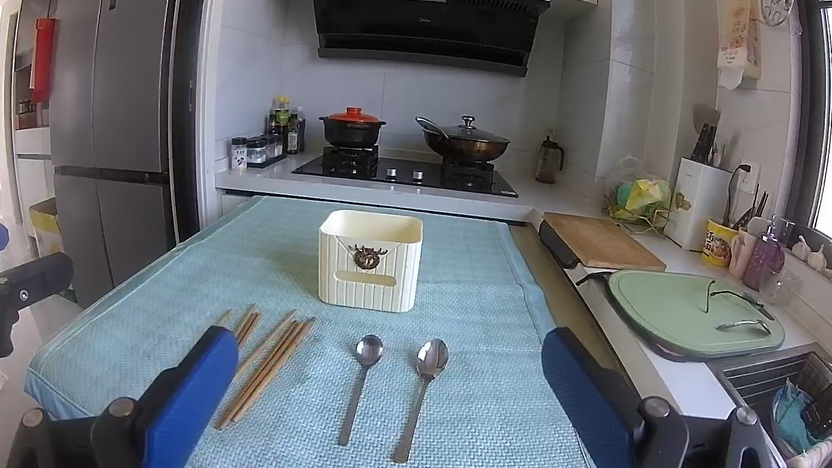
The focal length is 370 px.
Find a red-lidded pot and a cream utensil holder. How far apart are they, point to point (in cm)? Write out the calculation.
Red-lidded pot: pixel (345, 129), depth ≈ 128.8 cm
Cream utensil holder: pixel (369, 254), depth ≈ 55.9 cm
Gap in the image plane ≈ 39.2 cm
Depth gap = 128.8 - 55.9 = 72.9 cm
Distance = √(gap in the image plane² + depth gap²) = √(39.2² + 72.9²) = 82.8 cm
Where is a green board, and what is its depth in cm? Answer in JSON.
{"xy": [662, 306], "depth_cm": 48.2}
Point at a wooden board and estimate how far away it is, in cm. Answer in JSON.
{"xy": [599, 243], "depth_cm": 73.7}
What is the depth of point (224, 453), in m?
0.293
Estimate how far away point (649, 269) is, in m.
0.629
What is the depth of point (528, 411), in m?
0.387
